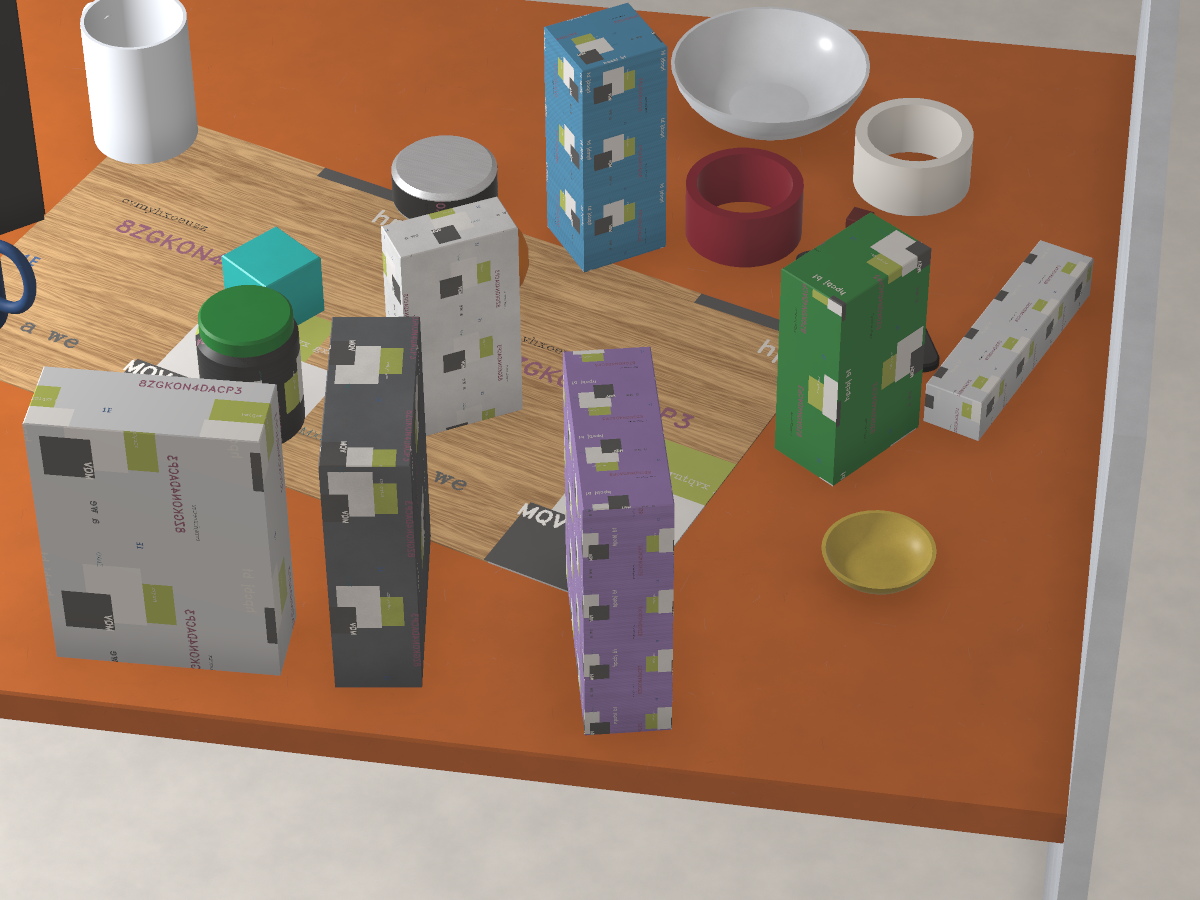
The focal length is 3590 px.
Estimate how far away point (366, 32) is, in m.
3.073
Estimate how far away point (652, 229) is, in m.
2.830
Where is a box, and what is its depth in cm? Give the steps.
Pixel: (606, 136)
Edges: (546, 139), (666, 136)
Apparent size = √((666 - 546)² + (139 - 136)²) = 120 px
Real size ≈ 9.5 cm
Depth = focal length · real size / apparent size = 3590 · 9.5 / 120 = 284.2 cm
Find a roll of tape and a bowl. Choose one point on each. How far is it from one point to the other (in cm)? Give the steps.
Roll of tape: pixel (740, 228), depth ≈ 280.6 cm
Bowl: pixel (878, 551), depth ≈ 258.1 cm
Gap across the image ≈ 26.2 cm
Depth gap = 280.6 - 258.1 = 22.5 cm
Distance = √(gap across the image² + depth gap²) = √(26.2² + 22.5²) = 34.5 cm
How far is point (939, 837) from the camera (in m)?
3.441
